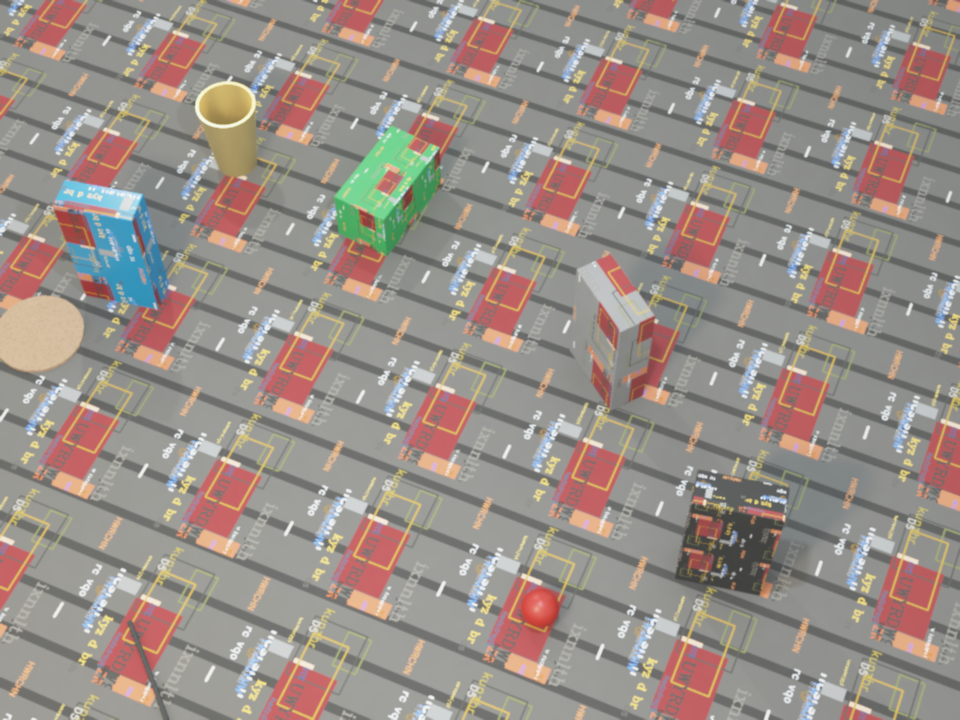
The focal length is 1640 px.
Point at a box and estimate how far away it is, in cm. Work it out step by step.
Position in the image: (731, 532)
Edge pixels: (686, 523), (777, 542)
Size in pixels = sqrt((777 - 686)^2 + (542 - 523)^2) = 93 px
Physical size: about 9.0 cm
Depth = focal length * physical size / size in pixels = 1640 * 9.0 / 93 = 158.7 cm
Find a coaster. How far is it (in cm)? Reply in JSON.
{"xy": [40, 333], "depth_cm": 188.7}
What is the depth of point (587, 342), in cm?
180.5
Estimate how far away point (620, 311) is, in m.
1.708
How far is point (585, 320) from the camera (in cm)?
178.1
